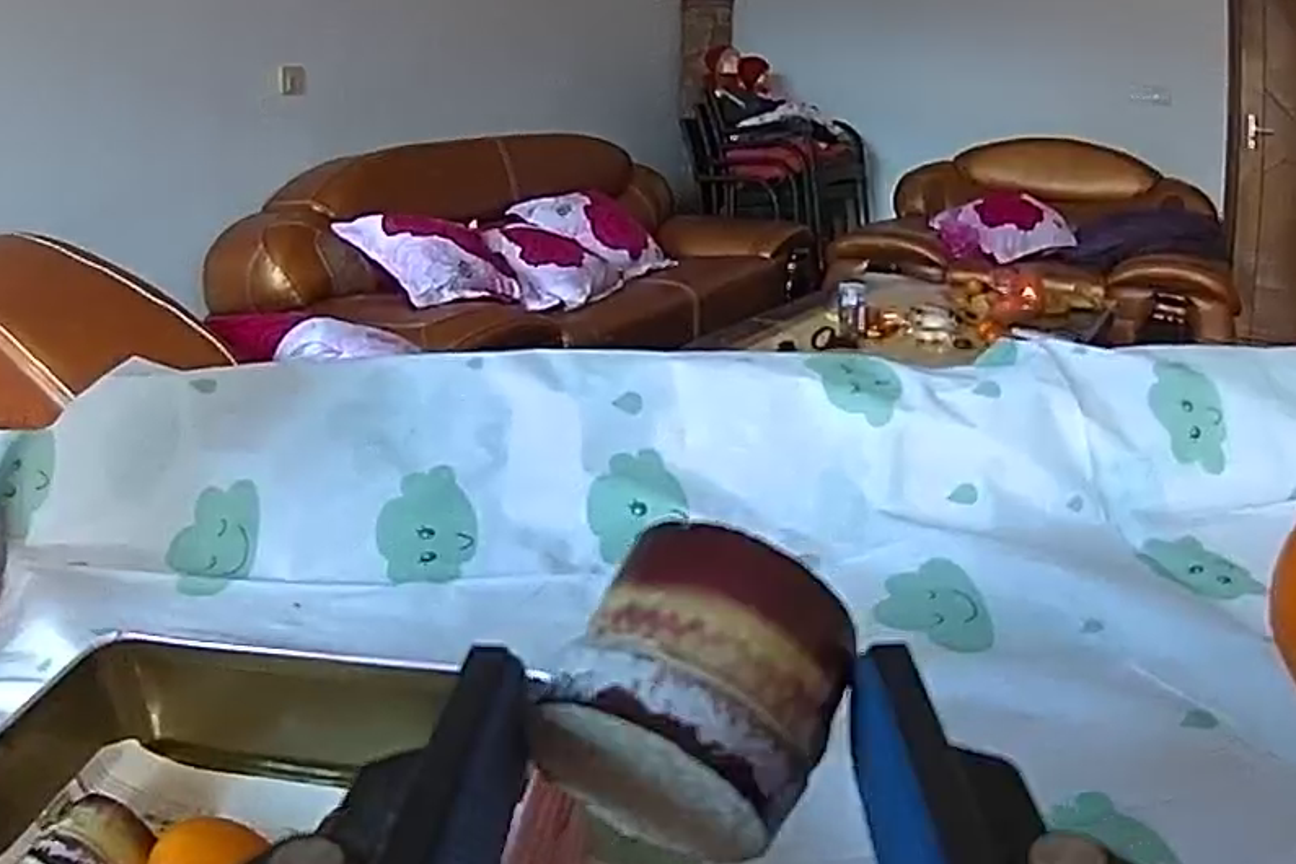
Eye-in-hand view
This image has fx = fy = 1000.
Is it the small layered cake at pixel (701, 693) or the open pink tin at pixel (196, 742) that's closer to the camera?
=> small layered cake
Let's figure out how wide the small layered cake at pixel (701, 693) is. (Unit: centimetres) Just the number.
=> 3.1
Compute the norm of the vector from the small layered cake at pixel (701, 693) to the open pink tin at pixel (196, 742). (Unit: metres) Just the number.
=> 0.237
